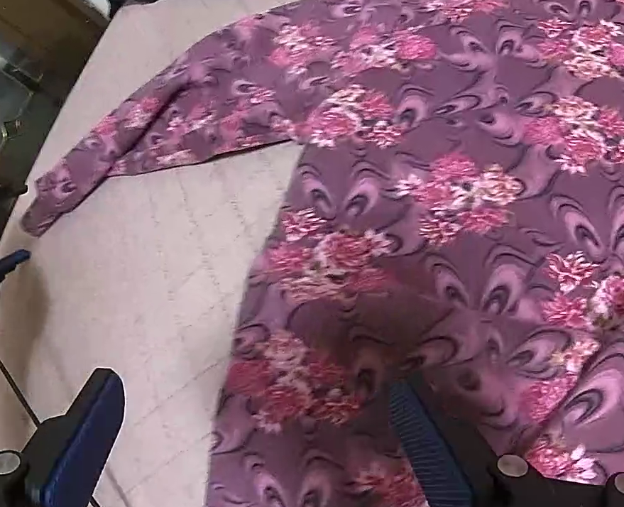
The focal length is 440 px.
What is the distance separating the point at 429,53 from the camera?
0.894 ft

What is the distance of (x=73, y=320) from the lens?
0.347 metres

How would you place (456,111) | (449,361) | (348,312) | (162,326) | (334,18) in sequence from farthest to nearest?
(334,18)
(162,326)
(456,111)
(348,312)
(449,361)

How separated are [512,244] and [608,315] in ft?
0.193

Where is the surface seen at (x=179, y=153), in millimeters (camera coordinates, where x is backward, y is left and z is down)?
(-362, 114, -88)

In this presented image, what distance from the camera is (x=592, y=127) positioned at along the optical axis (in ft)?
0.658

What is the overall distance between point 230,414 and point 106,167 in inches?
11.89

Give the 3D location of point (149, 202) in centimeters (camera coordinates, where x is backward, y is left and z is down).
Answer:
(-35.9, 14.1, -4.5)

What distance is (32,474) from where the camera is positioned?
6.1 cm

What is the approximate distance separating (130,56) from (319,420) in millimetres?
544

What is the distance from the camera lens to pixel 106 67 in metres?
0.562

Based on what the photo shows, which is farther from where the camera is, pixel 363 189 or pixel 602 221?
pixel 363 189

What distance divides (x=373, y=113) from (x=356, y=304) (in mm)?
127

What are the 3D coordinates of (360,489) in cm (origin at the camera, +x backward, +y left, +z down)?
(-17.6, -2.5, 10.6)

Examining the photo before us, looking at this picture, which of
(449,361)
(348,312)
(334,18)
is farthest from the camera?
(334,18)

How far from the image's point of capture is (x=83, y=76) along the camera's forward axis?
23.88 inches

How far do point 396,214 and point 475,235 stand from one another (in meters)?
0.044

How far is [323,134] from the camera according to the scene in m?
0.272

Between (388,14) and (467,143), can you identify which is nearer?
(467,143)

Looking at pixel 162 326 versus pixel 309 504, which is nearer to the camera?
pixel 309 504

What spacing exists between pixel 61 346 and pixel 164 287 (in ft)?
0.450

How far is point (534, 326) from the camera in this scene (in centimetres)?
17.3

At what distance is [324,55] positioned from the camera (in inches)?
13.11
